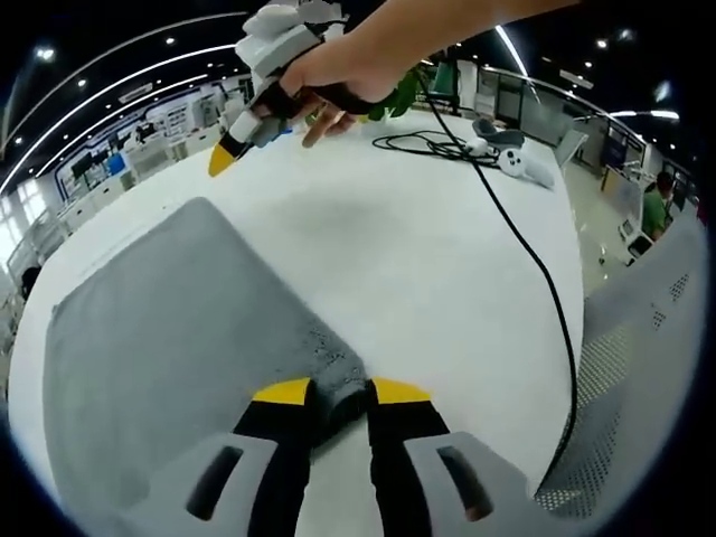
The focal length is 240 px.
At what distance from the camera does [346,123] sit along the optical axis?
23.3 cm

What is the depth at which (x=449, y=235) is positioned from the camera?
0.224 metres

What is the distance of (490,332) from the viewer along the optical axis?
140 mm

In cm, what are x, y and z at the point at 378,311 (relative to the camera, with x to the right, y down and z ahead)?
(1.9, 2.7, 16.1)

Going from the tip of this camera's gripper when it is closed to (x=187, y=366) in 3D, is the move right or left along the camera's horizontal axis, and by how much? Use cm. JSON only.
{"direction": "left", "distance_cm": 10.2}

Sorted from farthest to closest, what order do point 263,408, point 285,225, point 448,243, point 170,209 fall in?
1. point 170,209
2. point 285,225
3. point 448,243
4. point 263,408

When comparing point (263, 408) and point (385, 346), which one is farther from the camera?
point (385, 346)

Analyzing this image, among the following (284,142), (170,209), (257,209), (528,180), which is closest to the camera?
(257,209)

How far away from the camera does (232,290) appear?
0.164 meters

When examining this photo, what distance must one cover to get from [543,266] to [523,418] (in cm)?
16.2

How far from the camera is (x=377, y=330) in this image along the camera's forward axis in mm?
149

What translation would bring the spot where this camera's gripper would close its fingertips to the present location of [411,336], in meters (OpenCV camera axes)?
(0.041, -0.009, 0.020)

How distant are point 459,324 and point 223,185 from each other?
1.417ft

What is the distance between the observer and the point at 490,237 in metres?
0.221

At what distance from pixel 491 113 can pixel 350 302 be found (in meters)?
7.330

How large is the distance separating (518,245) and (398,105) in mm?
499

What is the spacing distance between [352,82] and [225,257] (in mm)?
197

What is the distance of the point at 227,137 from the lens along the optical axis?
212 mm

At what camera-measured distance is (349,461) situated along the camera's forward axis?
89 millimetres

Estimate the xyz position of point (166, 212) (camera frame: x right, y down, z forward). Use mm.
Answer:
(-334, -108, 320)

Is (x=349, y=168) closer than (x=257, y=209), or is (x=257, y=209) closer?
(x=257, y=209)

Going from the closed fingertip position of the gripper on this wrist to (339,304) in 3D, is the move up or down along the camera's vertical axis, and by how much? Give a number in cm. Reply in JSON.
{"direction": "up", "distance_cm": 2.7}

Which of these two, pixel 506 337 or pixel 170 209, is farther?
pixel 170 209

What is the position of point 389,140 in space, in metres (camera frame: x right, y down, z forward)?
(0.097, -0.333, 0.530)

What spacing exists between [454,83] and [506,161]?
1445 mm

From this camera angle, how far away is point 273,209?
0.911 ft

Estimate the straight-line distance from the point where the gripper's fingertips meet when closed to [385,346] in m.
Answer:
0.029
